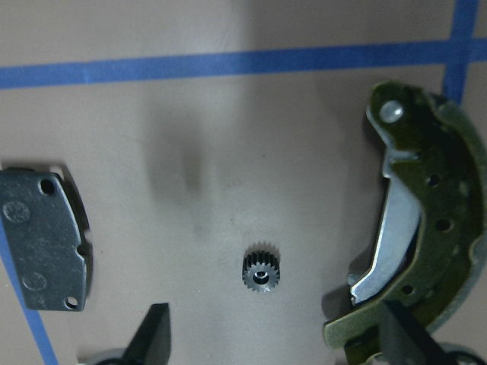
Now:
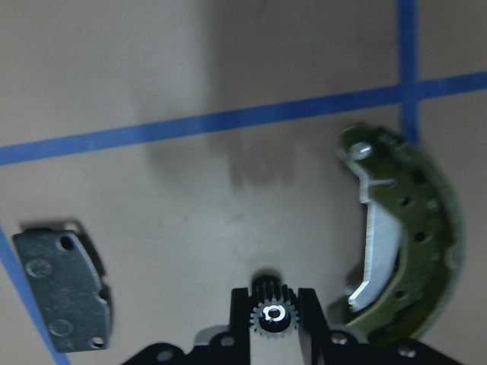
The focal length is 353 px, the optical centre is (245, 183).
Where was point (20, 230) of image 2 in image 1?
[1, 168]
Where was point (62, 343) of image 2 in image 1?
[34, 298]
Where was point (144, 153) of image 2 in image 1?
[145, 94]
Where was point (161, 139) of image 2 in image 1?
[165, 79]
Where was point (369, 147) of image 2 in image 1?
[401, 109]
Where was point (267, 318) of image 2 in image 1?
moved
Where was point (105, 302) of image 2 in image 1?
[83, 259]
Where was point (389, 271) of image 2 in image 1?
[399, 261]
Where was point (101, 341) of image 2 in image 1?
[76, 301]
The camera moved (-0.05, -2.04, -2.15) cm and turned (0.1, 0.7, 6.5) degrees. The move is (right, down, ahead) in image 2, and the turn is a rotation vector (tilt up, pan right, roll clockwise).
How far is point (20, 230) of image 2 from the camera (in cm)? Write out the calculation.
In image 1: (1, 168)
Lens distortion: small
With the camera's turn undone = (1, 168) rotated by (-0.1, -0.7, -6.5) degrees = (-6, 197)
Shift in y = 197 - 230 = -33 px
Pixels from centre = 197 - 183 = 14 px
Depth = (focal length * move down - pixels from centre * move ahead) / shift = (353 * (-2.04) - 14 * (-2.15)) / (-33) = (-720.12 - (-30.1)) / (-33) = -690.02 / (-33) = 20.9 cm
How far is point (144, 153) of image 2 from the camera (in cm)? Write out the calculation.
In image 1: (145, 94)
Lens distortion: small
With the camera's turn undone = (145, 94) rotated by (-0.1, -0.7, -6.5) degrees = (131, 106)
Shift in y = 106 - 153 = -47 px
Pixels from centre = 106 - 183 = -77 px
Depth = (focal length * move down - pixels from centre * move ahead) / shift = (353 * (-2.04) - (-77) * (-2.15)) / (-47) = (-720.12 - 165.55) / (-47) = -885.67 / (-47) = 18.8 cm
